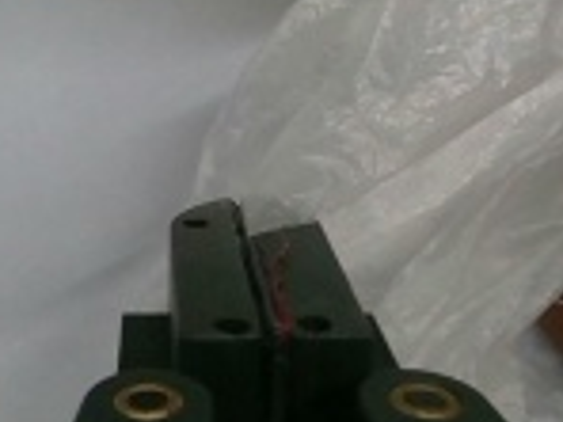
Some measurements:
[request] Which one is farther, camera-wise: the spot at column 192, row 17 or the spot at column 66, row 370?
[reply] The spot at column 192, row 17, by depth.
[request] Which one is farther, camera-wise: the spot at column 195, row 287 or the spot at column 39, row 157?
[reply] The spot at column 39, row 157, by depth.
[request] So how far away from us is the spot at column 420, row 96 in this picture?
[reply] I'd estimate 11.4 cm.
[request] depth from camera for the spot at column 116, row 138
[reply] Around 12.6 cm.
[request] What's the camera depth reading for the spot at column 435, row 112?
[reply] Close to 11.3 cm.
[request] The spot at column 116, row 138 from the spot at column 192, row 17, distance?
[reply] Straight line: 2.7 cm.
